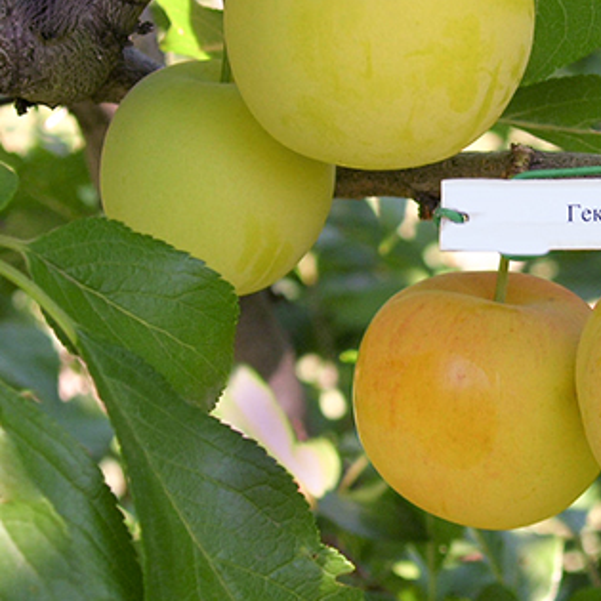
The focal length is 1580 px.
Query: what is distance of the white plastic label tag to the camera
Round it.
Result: Around 9 in.
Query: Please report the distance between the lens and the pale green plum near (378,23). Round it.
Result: Around 8 in.
